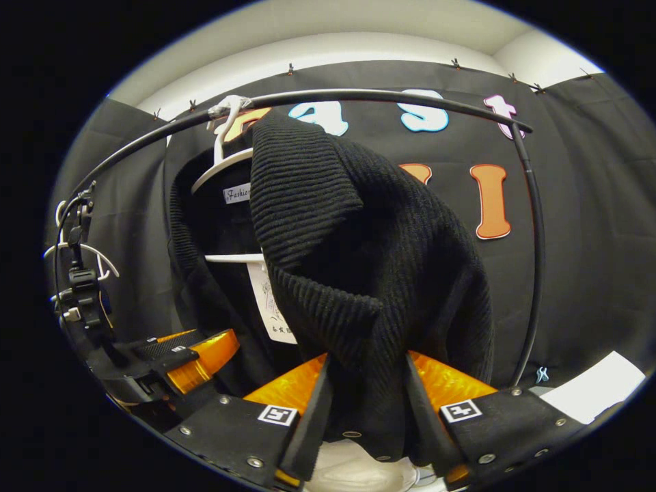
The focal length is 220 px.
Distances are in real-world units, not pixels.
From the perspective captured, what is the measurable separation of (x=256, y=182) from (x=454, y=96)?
1018 millimetres

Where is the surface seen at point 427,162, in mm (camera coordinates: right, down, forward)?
(346, -347, 676)

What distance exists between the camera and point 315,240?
10.2 centimetres

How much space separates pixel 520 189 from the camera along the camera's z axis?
0.590m

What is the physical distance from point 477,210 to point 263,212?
0.801 m

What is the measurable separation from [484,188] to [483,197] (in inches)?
1.76

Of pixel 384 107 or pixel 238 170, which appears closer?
pixel 238 170

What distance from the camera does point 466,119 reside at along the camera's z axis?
1.994 feet

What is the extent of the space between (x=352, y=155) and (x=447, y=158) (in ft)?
2.494

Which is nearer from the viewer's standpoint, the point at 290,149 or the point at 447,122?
the point at 290,149

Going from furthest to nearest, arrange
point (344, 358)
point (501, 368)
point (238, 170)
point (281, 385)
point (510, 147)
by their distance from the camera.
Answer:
point (501, 368)
point (510, 147)
point (238, 170)
point (344, 358)
point (281, 385)

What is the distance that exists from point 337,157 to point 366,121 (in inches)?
30.78

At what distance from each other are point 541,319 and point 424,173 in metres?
0.951

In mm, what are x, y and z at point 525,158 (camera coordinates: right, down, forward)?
(312, -170, 216)

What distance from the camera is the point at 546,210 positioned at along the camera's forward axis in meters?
0.559

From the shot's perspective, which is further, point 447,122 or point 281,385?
point 447,122

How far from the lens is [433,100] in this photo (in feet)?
0.660

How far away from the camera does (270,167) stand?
0.104 m

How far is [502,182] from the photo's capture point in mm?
609

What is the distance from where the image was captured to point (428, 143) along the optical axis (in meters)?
0.665

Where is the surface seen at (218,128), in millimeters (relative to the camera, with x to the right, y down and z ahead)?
(-563, -640, 813)

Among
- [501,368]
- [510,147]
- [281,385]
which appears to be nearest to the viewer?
[281,385]

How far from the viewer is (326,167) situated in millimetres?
108
